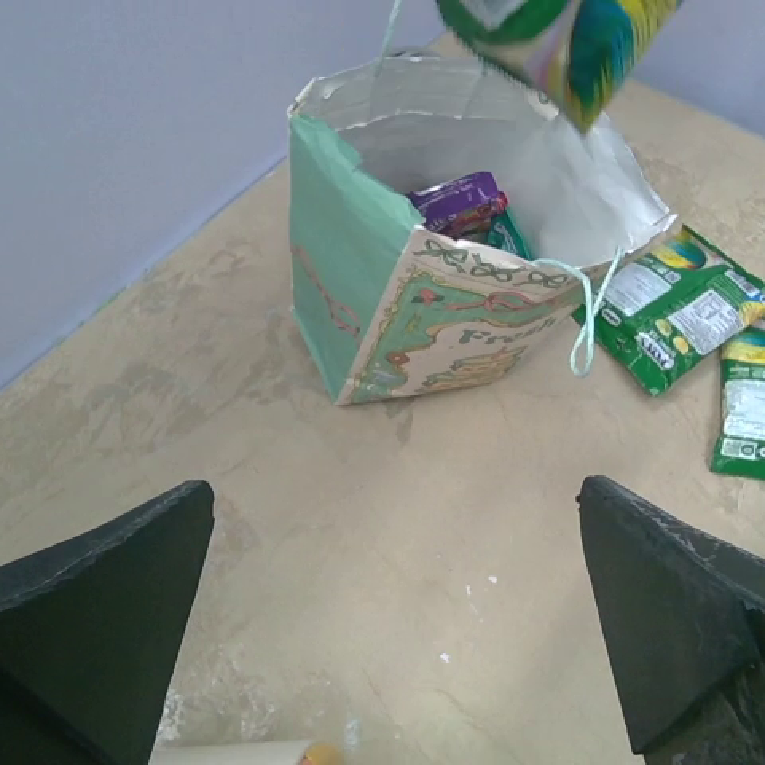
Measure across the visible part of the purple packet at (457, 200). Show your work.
True size ≈ 3.9 cm
Edges: (451, 182), (467, 230)
Size in the image = √((467 - 451)² + (230 - 182)²) = 51 px
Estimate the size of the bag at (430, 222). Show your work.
True size ≈ 26.6 cm
Edges: (290, 243), (651, 190)
Size in the image = √((651 - 290)² + (243 - 190)²) = 365 px
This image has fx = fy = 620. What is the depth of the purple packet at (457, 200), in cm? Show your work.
Depth = focal length · true size / size in the image = 620 · 3.9 / 51 = 47.4 cm
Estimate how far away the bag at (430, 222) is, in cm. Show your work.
Depth = focal length · true size / size in the image = 620 · 26.6 / 365 = 45.2 cm
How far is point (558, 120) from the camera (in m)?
0.440
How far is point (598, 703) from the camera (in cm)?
46.4
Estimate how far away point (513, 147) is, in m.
0.481
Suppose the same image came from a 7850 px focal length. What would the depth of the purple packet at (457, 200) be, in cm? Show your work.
Depth = focal length · true size / size in the image = 7850 · 3.9 / 51 = 600.3 cm
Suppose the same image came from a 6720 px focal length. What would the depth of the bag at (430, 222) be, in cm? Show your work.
Depth = focal length · true size / size in the image = 6720 · 26.6 / 365 = 489.7 cm
